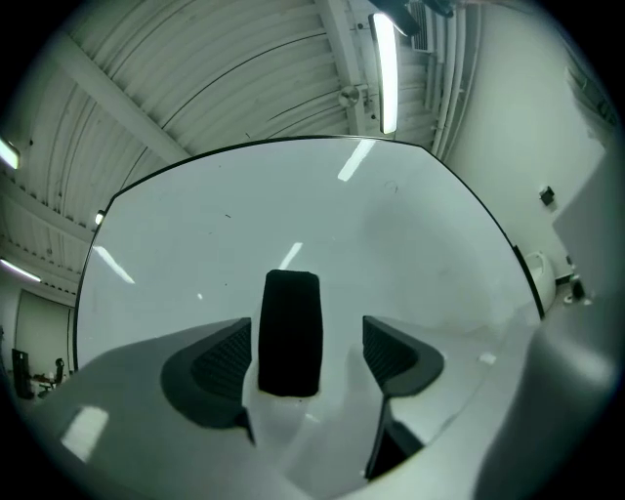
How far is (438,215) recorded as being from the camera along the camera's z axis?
236mm

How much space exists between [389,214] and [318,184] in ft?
0.410

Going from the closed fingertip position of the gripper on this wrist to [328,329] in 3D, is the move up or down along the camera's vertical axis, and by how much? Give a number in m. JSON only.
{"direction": "down", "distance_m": 0.023}

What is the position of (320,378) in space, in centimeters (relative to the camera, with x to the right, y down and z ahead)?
(0.7, 11.5, 10.6)

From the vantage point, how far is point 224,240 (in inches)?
6.53

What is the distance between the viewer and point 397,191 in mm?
252

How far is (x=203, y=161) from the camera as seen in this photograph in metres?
0.253

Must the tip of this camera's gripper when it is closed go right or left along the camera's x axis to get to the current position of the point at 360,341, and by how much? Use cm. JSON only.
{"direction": "right", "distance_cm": 3.9}

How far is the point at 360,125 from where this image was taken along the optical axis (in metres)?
1.131

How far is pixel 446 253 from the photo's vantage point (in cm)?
19.2

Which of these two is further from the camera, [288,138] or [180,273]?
[288,138]

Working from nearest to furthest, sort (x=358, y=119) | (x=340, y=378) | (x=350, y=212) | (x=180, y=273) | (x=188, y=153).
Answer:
(x=340, y=378) → (x=180, y=273) → (x=350, y=212) → (x=188, y=153) → (x=358, y=119)

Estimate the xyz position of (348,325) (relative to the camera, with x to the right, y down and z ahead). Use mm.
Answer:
(35, 75, 133)

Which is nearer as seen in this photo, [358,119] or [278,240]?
[278,240]

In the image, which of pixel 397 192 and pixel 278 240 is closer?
pixel 278 240

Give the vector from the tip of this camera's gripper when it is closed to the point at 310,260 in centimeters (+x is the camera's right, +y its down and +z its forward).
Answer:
(-1.1, -4.1, 5.4)

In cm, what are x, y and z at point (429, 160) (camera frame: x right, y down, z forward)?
(39.8, -30.3, 38.0)

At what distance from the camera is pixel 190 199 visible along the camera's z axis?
19.6 centimetres

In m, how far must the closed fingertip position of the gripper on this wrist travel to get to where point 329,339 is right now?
0.035

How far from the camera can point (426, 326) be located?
0.137 metres

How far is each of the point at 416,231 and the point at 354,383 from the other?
0.221 metres

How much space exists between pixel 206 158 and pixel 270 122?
0.969 metres

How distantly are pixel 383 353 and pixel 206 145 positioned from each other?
1619 mm

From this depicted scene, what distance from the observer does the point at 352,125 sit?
121.2 centimetres

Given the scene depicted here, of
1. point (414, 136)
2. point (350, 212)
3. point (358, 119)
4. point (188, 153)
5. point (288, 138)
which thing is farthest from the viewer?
point (414, 136)

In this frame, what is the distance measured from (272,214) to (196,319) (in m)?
0.154

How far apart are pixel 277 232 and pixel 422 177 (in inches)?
15.13
